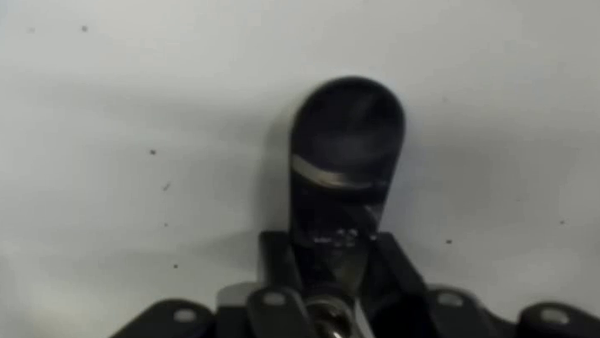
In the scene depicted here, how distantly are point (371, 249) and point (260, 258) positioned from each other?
29mm

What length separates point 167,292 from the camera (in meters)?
0.176

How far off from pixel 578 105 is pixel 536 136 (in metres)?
0.011

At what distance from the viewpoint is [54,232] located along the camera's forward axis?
0.160 metres

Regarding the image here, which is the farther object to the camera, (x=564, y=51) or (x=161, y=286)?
(x=161, y=286)

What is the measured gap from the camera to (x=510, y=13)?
0.485ft

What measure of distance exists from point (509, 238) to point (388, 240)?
4.0 cm

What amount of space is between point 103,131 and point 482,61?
0.091 metres

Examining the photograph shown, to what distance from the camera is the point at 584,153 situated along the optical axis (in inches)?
6.72

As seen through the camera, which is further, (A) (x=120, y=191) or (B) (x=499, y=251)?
(B) (x=499, y=251)

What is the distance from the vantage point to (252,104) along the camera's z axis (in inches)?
5.91

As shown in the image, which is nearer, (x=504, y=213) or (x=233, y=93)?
(x=233, y=93)

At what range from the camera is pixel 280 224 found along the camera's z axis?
17.0 cm

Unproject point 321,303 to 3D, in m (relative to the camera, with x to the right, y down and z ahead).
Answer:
(0.005, 0.035, 0.160)

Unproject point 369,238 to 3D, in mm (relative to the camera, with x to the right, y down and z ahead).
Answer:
(18, 18, 165)

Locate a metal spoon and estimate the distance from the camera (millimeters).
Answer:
(347, 136), 155 millimeters

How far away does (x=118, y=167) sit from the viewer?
0.153m

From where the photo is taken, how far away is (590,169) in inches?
6.81
